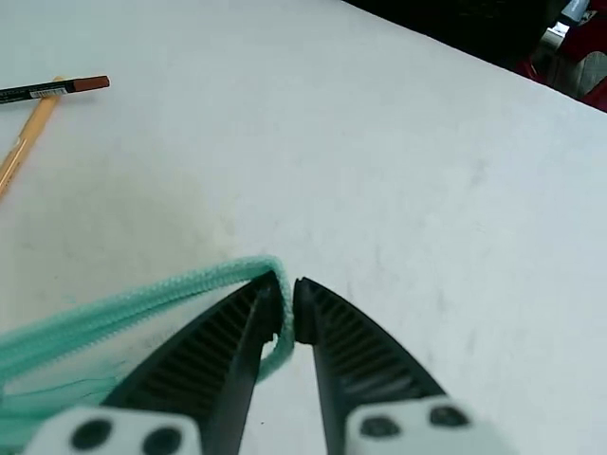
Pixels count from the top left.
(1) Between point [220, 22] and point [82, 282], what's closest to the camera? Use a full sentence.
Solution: For point [220, 22] versus point [82, 282], closer to the camera is point [82, 282].
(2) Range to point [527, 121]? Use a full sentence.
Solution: The range from the camera to point [527, 121] is 368 millimeters.
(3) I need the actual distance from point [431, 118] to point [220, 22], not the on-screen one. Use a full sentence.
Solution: Between point [431, 118] and point [220, 22], the distance is 197 millimeters.
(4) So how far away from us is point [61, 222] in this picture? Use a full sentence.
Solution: Point [61, 222] lies at roughly 307 millimeters from the camera.
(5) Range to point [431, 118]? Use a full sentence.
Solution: The camera depth at point [431, 118] is 361 millimeters.
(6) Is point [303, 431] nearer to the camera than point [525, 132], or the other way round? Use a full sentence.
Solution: Of point [525, 132] and point [303, 431], the camera is closer to point [303, 431].
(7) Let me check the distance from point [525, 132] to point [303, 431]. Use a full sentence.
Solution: The vector from point [525, 132] to point [303, 431] has a length of 297 millimeters.
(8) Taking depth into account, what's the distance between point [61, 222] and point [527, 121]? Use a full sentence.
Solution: Point [61, 222] and point [527, 121] sit about 379 millimeters from each other.
